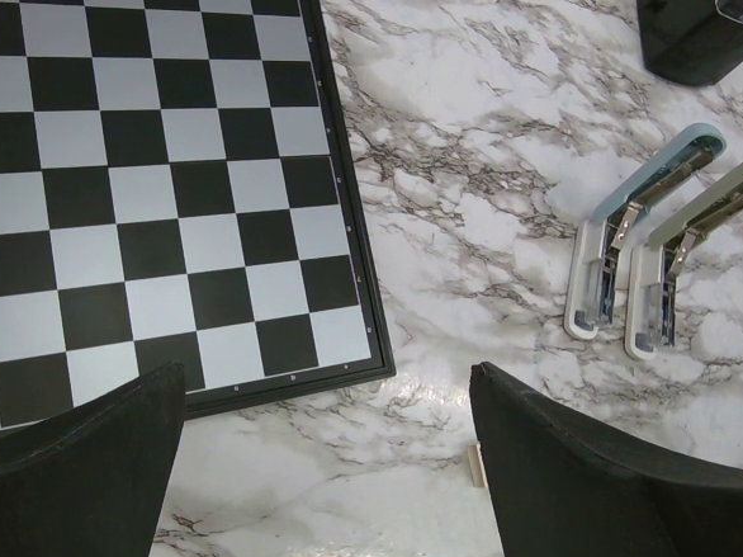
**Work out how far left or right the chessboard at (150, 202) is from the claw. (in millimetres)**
Left by 115 millimetres.

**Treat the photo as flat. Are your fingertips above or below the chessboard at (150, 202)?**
Below.

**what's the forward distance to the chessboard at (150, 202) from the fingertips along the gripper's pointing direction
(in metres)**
0.163 metres.

